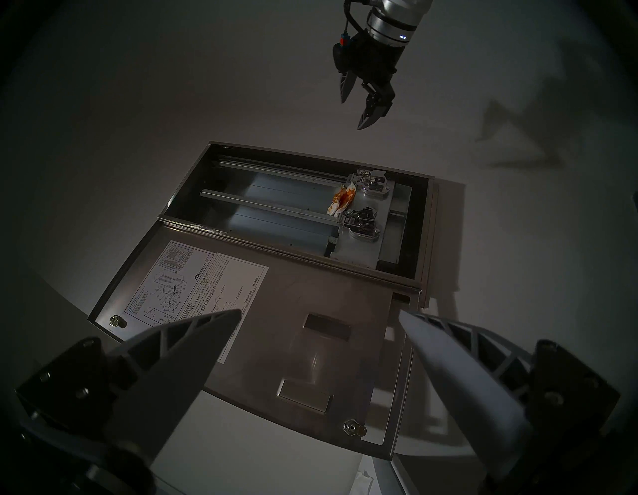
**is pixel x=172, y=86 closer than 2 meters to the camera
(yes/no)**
Yes

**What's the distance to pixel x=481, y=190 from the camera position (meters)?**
0.612 meters

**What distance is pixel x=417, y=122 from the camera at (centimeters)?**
74.4 centimeters

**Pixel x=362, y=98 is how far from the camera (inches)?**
30.0 inches

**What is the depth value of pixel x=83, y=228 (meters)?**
0.706 meters

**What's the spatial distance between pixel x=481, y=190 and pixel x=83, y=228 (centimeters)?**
126.6 centimeters

